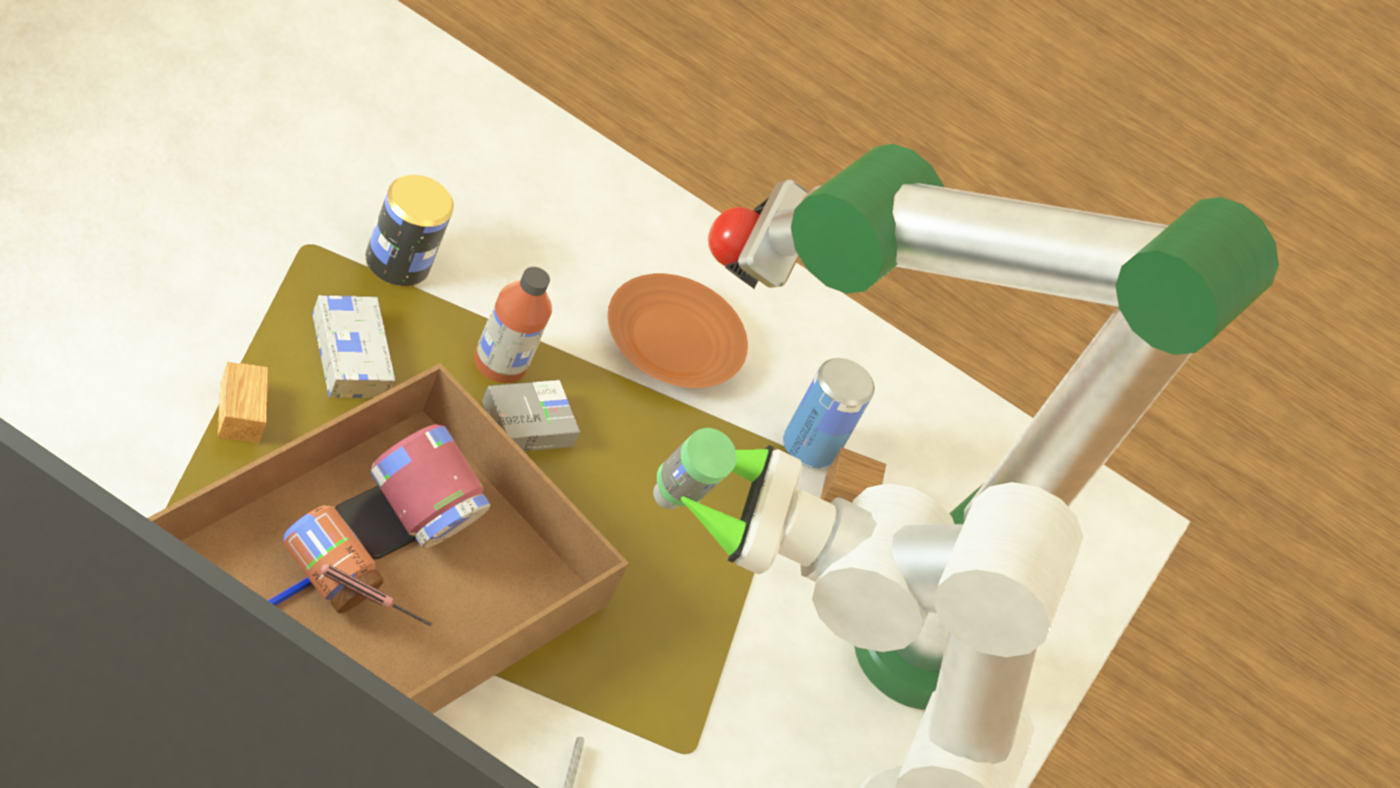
distance from camera to the bottle at column 515, row 327 = 3.35m
point column 6, row 603 observed depth = 2.78m
the box at column 353, row 346 camera distance = 3.34m
the jar at column 430, row 485 depth value = 3.17m
distance camera to point column 838, row 590 = 2.96m
distance from camera to point column 622, row 559 = 3.22m
distance point column 622, row 559 to the bottle at column 515, row 327 = 0.30m
